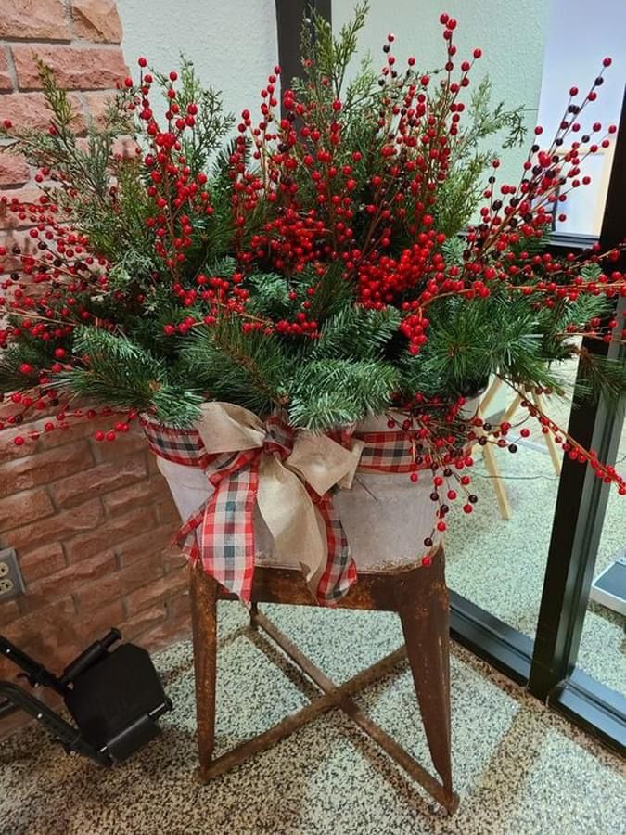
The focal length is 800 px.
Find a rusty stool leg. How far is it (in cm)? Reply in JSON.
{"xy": [430, 657], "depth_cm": 141.9}
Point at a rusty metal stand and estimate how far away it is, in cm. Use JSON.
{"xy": [365, 595], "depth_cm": 137.7}
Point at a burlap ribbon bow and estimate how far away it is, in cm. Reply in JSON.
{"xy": [277, 499], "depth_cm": 117.6}
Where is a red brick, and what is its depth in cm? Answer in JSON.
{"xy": [70, 67], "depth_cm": 147.8}
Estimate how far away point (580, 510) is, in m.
1.626
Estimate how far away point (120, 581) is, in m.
1.888
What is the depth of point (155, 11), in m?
1.588
